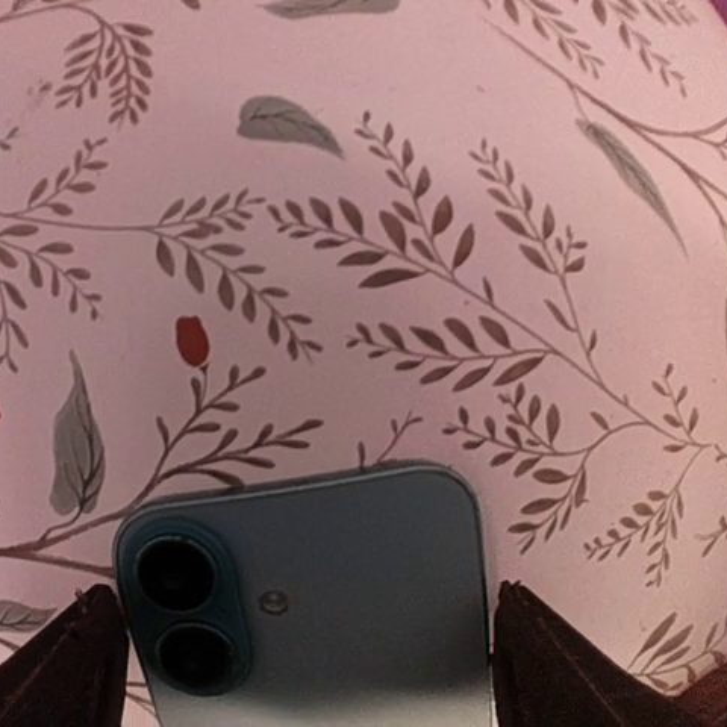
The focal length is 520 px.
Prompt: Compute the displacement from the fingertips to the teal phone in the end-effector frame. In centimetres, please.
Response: right: 0.3 cm / up: 0.2 cm / forward: 0.3 cm

